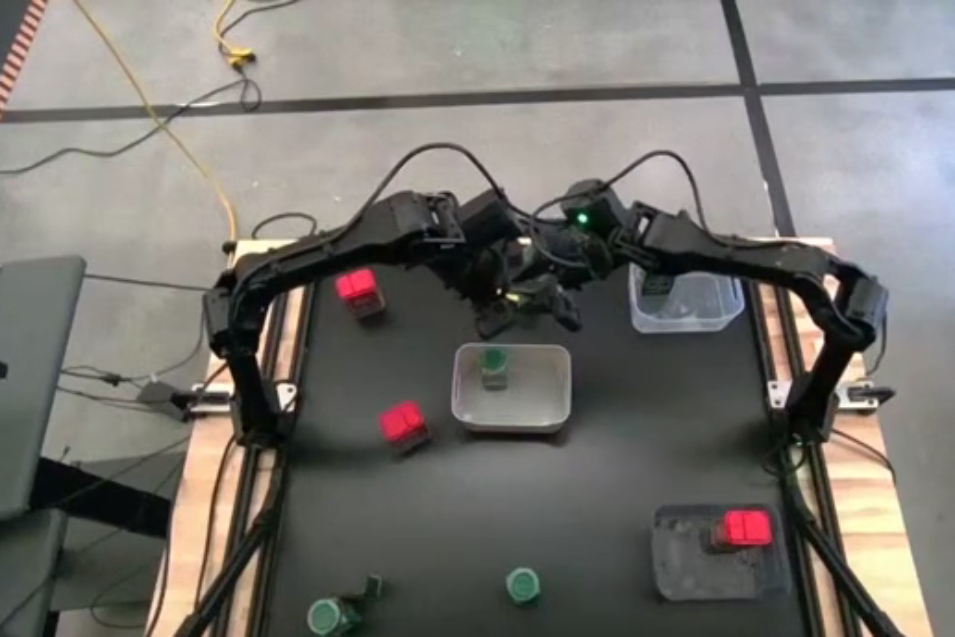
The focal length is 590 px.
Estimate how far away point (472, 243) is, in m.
0.720
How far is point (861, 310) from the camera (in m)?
0.688
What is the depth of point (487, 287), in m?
0.823
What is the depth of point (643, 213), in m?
0.801
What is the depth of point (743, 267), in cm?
72.0
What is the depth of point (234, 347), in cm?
70.1
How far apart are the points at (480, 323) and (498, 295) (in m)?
0.048
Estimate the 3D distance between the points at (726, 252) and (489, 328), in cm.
31.6
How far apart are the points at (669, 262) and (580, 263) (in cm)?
12.7
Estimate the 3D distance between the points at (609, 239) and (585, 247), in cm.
3.8
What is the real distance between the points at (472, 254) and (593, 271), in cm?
18.0
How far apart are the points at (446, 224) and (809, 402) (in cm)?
60.5
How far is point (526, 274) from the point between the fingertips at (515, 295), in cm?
3.8
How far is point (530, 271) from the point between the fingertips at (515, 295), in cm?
4.5
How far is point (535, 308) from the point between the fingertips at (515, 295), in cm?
6.2
